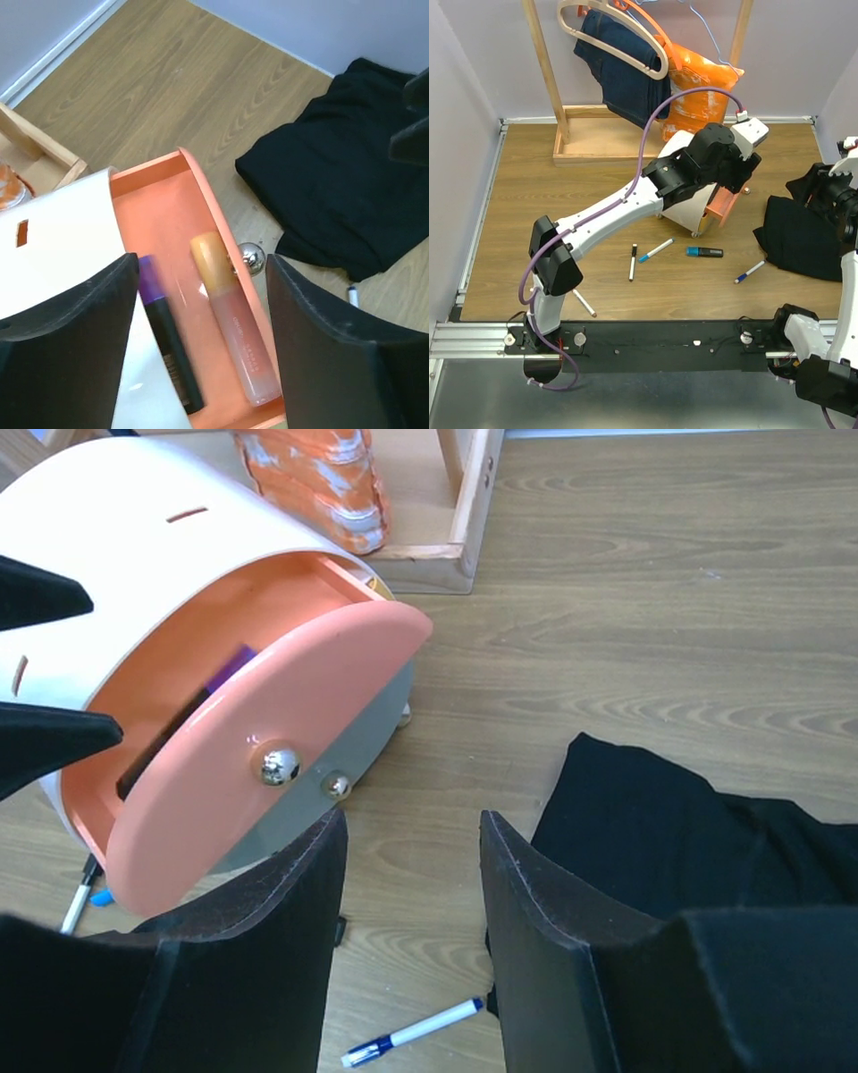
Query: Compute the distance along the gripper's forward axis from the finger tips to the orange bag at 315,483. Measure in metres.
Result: 0.360 m
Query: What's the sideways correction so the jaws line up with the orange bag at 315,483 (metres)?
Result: 0.086 m left
